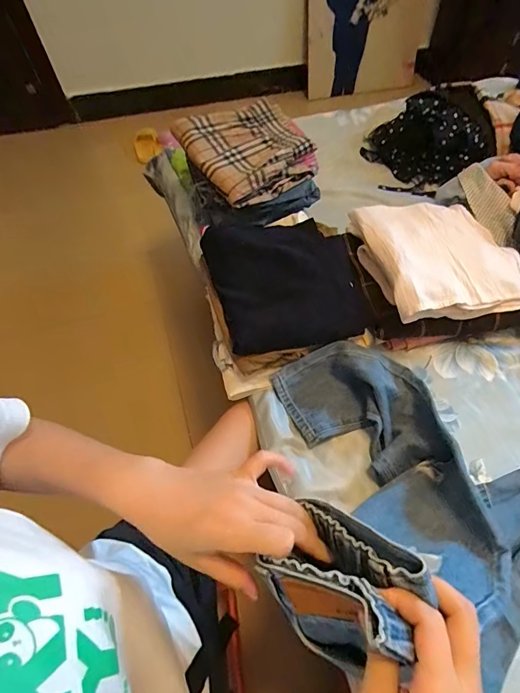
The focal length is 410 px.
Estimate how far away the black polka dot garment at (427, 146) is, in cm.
97.4
